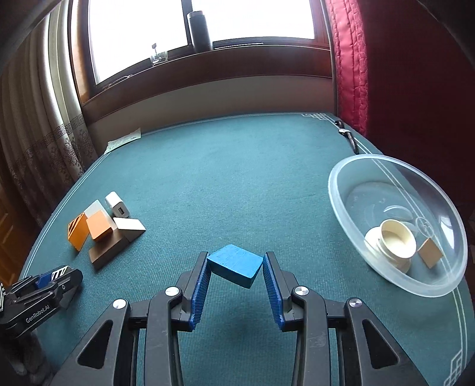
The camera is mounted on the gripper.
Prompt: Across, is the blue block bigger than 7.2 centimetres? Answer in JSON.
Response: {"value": false}

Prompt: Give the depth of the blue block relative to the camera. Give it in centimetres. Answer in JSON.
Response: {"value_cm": 11.0}

